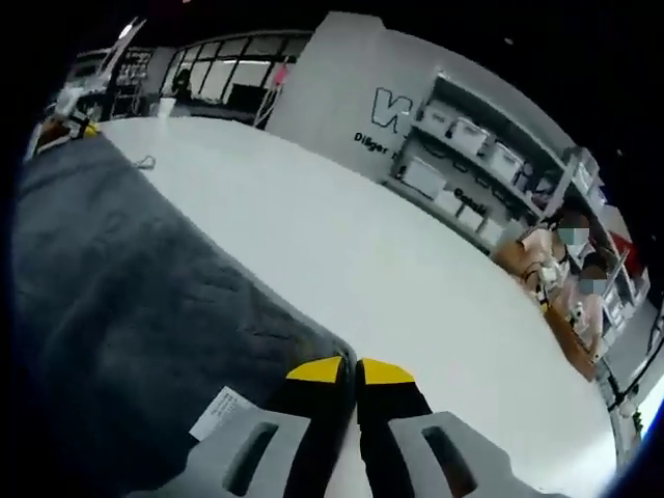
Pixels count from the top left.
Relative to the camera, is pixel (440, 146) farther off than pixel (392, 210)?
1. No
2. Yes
2. Yes
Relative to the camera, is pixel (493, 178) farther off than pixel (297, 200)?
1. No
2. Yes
2. Yes
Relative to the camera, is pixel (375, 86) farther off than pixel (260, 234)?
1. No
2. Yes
2. Yes
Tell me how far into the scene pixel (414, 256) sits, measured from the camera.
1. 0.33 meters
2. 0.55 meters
1. 0.33 meters
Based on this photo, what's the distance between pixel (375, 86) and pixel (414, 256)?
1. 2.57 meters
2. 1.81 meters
1. 2.57 meters
